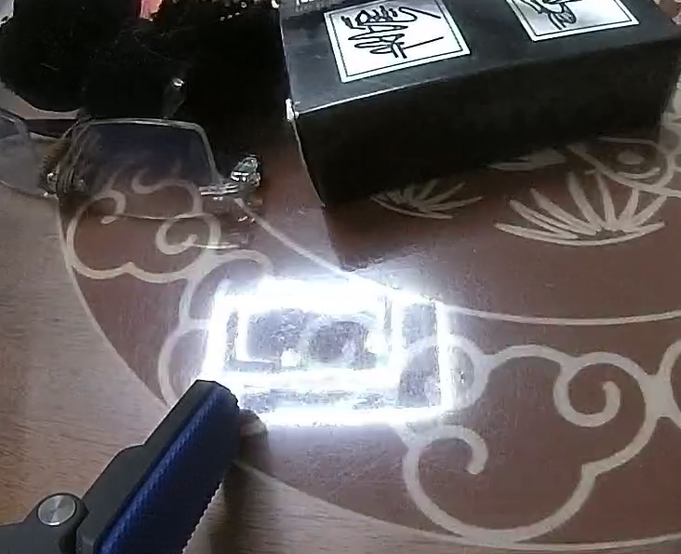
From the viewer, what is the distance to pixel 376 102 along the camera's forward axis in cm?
11.5

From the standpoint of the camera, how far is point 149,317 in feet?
0.445

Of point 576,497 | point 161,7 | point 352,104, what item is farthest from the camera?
point 161,7

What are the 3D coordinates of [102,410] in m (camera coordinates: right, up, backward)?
(-0.057, -0.031, -0.126)

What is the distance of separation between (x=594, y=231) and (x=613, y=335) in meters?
0.026

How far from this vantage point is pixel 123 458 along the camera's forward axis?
0.293 feet

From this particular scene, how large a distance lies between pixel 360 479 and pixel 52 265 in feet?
0.349

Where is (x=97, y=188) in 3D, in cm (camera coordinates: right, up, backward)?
(-7.6, 2.5, -16.5)

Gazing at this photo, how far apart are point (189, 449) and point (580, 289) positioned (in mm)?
84

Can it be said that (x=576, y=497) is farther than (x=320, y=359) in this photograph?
No

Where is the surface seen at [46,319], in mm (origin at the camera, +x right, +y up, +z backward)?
(-82, -13, -143)

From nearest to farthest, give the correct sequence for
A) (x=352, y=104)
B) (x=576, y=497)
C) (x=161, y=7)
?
(x=576, y=497) < (x=352, y=104) < (x=161, y=7)

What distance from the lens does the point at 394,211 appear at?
136 mm

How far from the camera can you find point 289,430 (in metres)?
0.114

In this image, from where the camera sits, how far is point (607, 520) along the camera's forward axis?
0.296ft

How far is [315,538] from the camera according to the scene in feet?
0.333

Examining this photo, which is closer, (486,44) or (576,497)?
(576,497)

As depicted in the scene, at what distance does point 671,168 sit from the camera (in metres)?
0.125

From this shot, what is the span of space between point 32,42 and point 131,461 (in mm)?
134

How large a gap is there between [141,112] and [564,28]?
106 millimetres

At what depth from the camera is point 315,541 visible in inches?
3.99

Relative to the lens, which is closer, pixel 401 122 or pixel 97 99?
pixel 401 122

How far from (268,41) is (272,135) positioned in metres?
0.026
